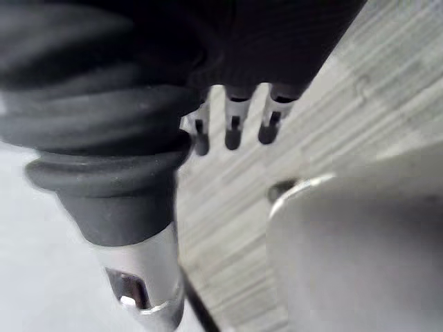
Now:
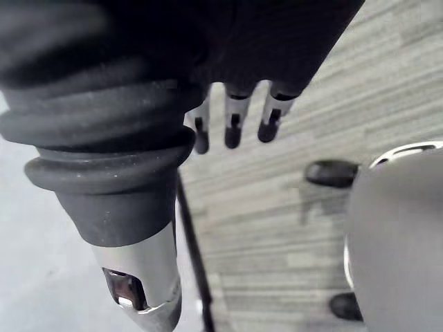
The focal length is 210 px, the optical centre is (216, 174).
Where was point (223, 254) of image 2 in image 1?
[227, 303]
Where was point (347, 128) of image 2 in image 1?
[287, 151]
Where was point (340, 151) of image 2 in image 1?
[289, 170]
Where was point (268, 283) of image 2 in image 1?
[278, 319]
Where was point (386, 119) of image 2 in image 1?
[312, 134]
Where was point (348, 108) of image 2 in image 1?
[281, 135]
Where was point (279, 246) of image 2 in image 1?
[274, 276]
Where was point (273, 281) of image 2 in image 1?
[282, 316]
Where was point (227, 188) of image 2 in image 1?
[210, 234]
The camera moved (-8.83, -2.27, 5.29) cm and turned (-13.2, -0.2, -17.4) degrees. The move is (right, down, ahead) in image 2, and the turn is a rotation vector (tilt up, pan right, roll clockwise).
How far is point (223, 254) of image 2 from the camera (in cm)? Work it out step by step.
Match in image 1: (227, 303)
Lens distortion: small
Without the rotation = (227, 303) rotated by (13.2, 0.2, 17.4) degrees = (198, 242)
Parallax in x = 198 - 223 = -25 px
Pixels from centre = 198 - 216 = -18 px
Depth = (focal length * move right - pixels from centre * move ahead) / parallax = (210 * (-8.83) - (-18) * 5.29) / (-25) = (-1854.3 - (-95.22)) / (-25) = -1759.08 / (-25) = 70.4 cm
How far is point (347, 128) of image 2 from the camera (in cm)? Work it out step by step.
Match in image 1: (287, 151)
Lens distortion: small
Without the rotation = (287, 151) rotated by (13.2, 0.2, 17.4) degrees = (302, 125)
Parallax in x = 302 - 347 = -45 px
Pixels from centre = 302 - 216 = 86 px
Depth = (focal length * move right - pixels from centre * move ahead) / parallax = (210 * (-8.83) - 86 * 5.29) / (-45) = (-1854.3 - 454.94) / (-45) = -2309.24 / (-45) = 51.3 cm
